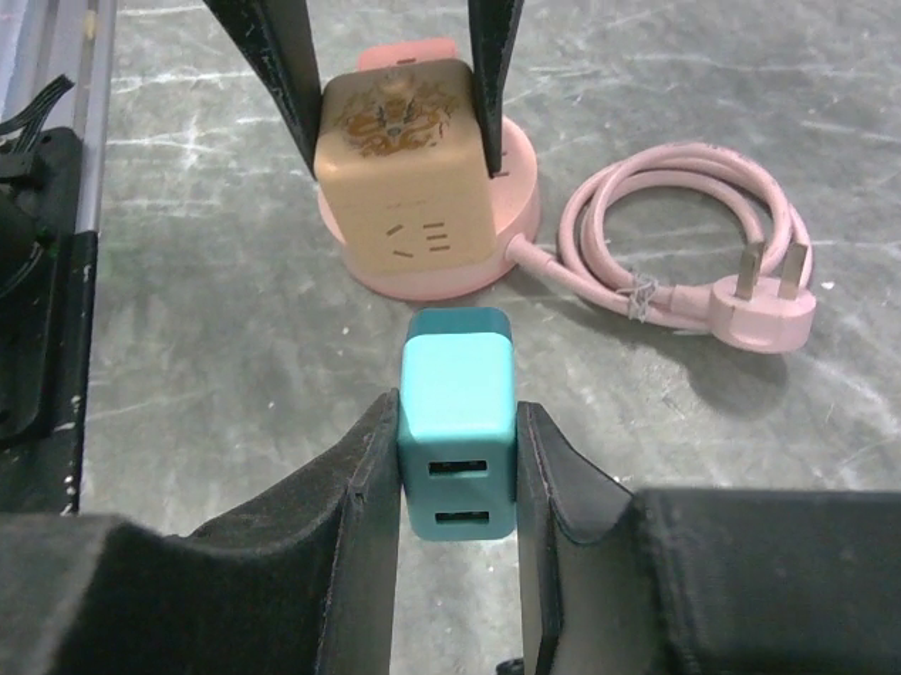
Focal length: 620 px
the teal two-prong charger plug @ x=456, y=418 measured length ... 5.6 cm
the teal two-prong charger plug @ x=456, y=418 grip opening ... 2.4 cm
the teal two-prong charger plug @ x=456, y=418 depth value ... 12.9 cm
